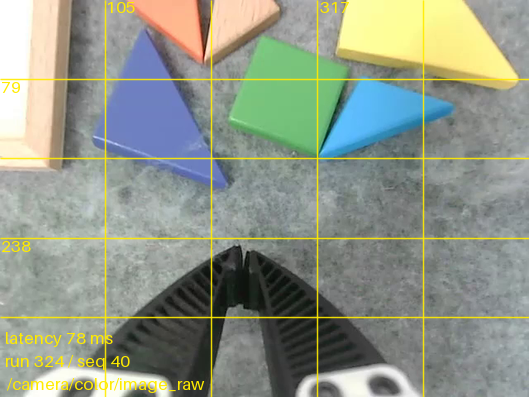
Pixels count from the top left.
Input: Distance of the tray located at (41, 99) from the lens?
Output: Approximately 5.1 inches.
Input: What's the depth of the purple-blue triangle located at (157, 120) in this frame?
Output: Approximately 5.1 inches.
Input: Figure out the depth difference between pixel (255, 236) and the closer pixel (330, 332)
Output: Approximately 1.6 inches.
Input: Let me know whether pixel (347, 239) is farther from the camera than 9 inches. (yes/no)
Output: No.
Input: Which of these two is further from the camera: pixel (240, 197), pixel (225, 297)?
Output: Pixel (240, 197).
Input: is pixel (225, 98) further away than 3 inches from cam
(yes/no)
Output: Yes.
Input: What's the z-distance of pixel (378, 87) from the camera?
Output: Approximately 5.2 inches.
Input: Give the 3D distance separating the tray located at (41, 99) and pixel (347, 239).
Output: Approximately 4.6 inches.
